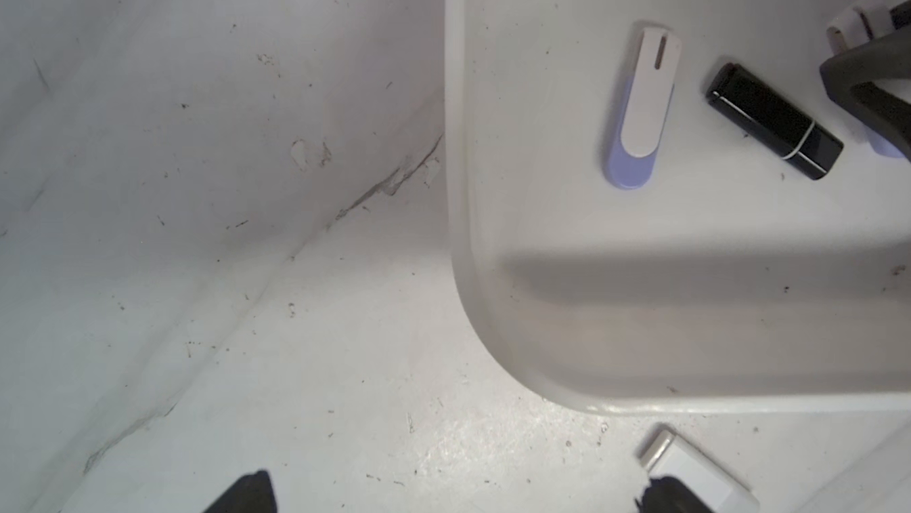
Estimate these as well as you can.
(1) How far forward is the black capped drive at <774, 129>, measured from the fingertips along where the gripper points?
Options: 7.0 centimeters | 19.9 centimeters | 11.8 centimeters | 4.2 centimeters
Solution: 11.8 centimeters
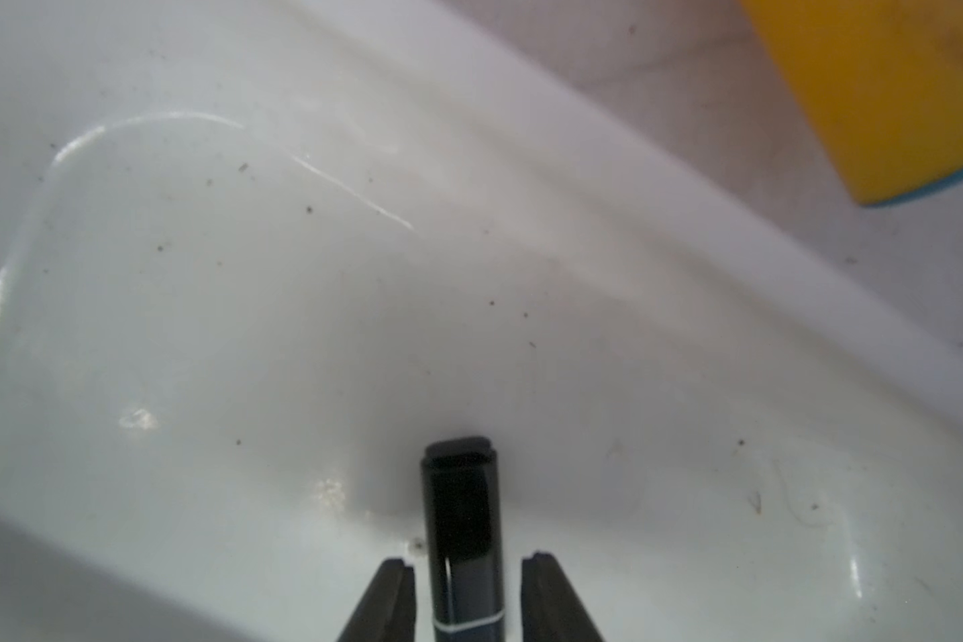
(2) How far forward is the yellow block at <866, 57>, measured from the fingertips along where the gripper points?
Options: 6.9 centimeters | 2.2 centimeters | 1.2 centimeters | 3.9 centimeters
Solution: 2.2 centimeters
